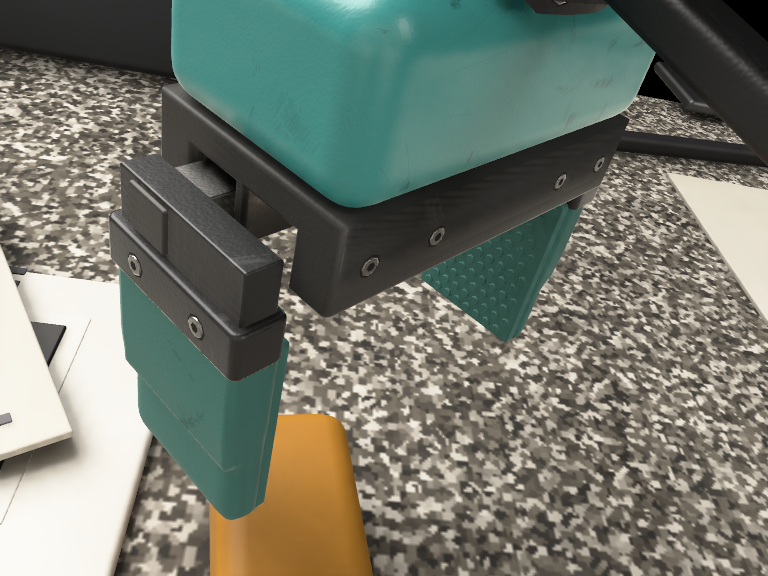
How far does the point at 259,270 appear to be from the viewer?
111 millimetres

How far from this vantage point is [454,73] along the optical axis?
103mm

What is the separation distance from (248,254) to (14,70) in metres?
0.38

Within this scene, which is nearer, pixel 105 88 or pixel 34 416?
pixel 34 416

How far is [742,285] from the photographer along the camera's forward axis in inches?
15.45

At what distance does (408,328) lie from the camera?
310mm

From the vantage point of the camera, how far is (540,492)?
0.26 metres

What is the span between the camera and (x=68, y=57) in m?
0.44

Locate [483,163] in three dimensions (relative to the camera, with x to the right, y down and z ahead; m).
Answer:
(0.018, -0.023, 0.129)

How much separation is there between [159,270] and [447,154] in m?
0.05

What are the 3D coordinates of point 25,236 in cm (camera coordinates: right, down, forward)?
(-15.6, -2.2, 30.5)

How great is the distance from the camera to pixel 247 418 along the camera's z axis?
13.2cm

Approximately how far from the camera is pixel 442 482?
249 millimetres

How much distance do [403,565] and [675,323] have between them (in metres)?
0.21

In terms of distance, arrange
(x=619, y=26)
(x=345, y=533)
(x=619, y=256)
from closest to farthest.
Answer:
1. (x=619, y=26)
2. (x=345, y=533)
3. (x=619, y=256)

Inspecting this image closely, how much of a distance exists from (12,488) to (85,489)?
2.0 cm

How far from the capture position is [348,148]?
102mm

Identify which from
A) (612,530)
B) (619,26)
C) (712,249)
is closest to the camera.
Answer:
(619,26)

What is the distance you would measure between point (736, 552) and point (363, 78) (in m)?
0.24

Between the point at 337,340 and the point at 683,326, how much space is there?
0.18 metres

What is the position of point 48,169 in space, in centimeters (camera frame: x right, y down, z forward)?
(-16.6, -5.9, 34.7)

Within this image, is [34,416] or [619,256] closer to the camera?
[34,416]

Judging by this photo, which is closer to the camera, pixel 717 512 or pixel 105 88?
pixel 717 512
